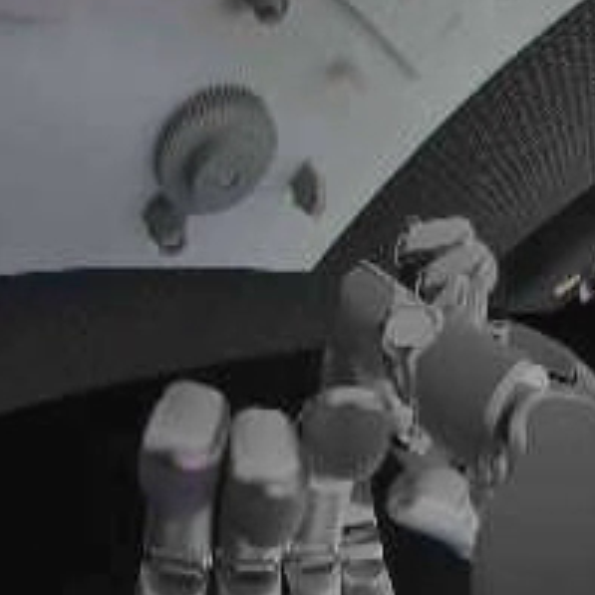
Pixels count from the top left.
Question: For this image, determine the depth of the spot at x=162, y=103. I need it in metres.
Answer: 0.176

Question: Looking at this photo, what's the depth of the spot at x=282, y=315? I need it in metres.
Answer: 0.426

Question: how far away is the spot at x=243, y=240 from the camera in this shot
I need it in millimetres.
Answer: 287

